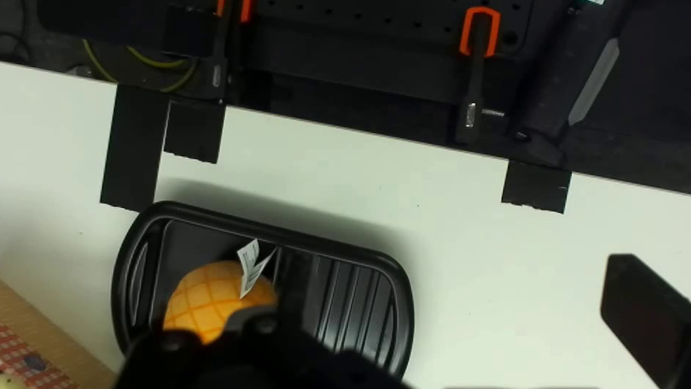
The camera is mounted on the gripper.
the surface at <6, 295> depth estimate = 49.3 cm
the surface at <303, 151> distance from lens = 45.7 cm
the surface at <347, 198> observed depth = 45.6 cm
